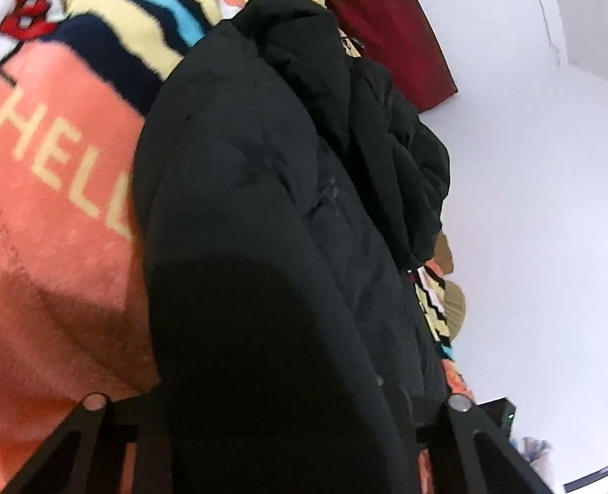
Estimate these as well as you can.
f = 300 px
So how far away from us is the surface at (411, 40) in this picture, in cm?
138.1
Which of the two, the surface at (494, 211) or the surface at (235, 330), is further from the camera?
surface at (494, 211)
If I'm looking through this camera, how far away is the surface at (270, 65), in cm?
25.0
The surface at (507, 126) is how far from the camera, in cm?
133.1
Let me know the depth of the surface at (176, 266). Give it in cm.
8.3
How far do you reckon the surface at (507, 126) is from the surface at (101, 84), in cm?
187.6
